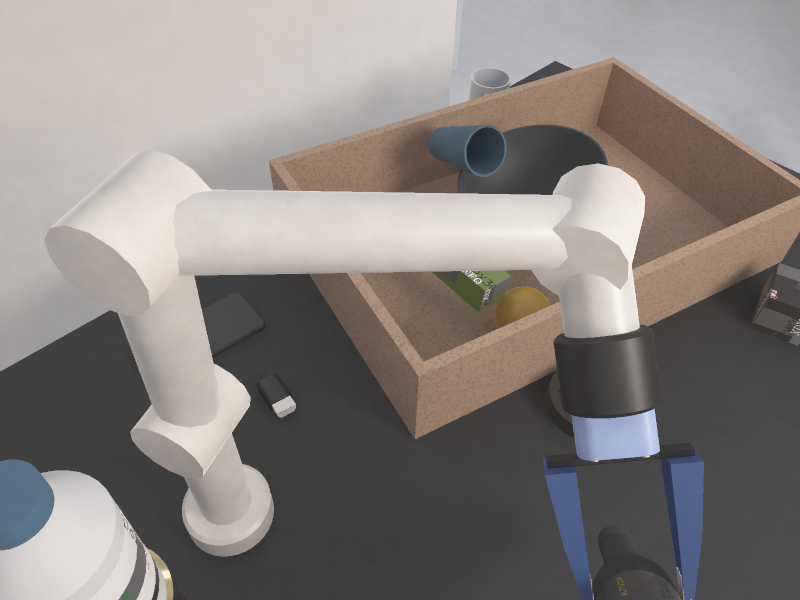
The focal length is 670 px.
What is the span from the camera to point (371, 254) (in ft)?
1.323

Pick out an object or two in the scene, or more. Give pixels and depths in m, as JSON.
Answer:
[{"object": "cup", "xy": [478, 151], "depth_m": 0.919}]

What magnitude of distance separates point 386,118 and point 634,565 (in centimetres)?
118.6

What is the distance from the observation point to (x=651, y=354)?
17.54 inches

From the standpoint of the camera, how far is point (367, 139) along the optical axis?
932 millimetres

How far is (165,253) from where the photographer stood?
364 millimetres

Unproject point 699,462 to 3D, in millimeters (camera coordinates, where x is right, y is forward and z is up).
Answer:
(200, 445, -108)

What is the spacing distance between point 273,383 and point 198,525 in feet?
0.605

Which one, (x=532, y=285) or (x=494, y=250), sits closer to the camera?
(x=494, y=250)

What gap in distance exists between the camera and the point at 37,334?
1146mm

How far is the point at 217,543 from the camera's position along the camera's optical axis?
632 millimetres

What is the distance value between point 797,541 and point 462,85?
2002 millimetres

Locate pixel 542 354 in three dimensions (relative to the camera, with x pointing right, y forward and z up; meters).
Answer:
(0.163, 0.763, -0.062)

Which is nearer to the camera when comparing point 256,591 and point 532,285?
point 256,591

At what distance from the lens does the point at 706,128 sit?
963 millimetres

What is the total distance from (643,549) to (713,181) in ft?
1.884

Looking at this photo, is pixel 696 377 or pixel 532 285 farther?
pixel 532 285

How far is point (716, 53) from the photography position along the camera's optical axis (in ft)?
8.461
